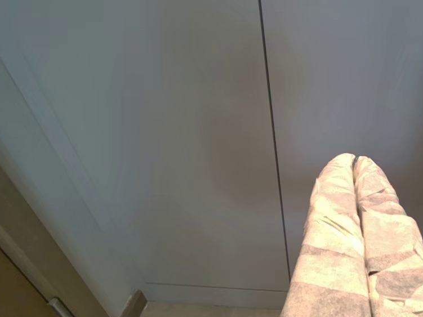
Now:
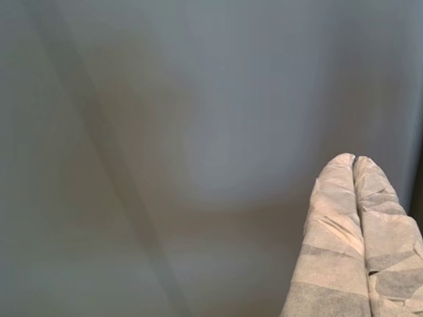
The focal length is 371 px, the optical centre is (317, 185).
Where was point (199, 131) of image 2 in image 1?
[347, 90]
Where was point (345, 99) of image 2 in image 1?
out of view
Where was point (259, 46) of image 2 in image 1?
[416, 23]
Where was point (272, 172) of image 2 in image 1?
[398, 138]
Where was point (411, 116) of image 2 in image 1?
out of view
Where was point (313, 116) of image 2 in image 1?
out of view
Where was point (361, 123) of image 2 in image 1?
out of view
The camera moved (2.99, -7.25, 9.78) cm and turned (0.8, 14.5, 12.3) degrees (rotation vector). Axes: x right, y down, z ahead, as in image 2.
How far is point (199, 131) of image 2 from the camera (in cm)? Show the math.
In image 1: (347, 90)
Lens distortion: small
With the camera's turn undone = (347, 90) rotated by (-0.8, -14.5, -12.3) degrees = (232, 100)
Shift in x = 232 - 199 = 33 px
Pixels from centre = 232 - 317 = -85 px
Depth = (focal length * move right - pixels from centre * move ahead) / shift = (371 * 2.99 - (-85) * 9.78) / 33 = (1109.29 - (-831.3)) / 33 = 1940.59 / 33 = 58.8 cm
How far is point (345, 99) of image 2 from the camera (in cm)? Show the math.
In image 1: out of view, so can't triangulate
Depth by eye: about 61.0 cm
